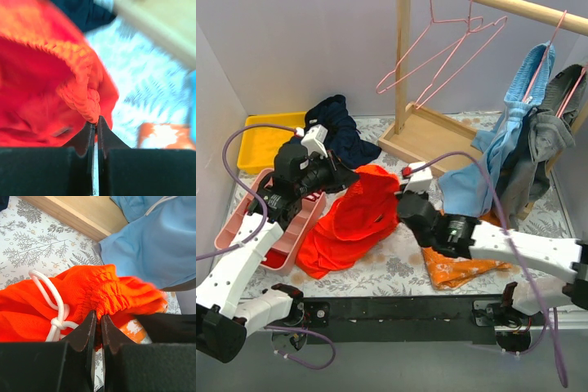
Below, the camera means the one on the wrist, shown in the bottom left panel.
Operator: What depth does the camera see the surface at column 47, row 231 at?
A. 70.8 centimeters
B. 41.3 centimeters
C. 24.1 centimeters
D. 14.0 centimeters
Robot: B. 41.3 centimeters
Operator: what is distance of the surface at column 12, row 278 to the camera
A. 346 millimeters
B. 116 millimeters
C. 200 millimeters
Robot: A. 346 millimeters
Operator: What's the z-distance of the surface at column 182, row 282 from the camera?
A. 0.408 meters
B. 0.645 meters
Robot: A. 0.408 meters
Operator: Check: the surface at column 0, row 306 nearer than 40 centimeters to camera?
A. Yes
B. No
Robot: A. Yes
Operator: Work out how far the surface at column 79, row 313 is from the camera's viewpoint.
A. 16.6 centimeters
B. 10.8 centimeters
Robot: A. 16.6 centimeters
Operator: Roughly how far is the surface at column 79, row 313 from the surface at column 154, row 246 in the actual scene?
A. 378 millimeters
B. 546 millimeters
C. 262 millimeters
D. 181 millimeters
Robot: A. 378 millimeters
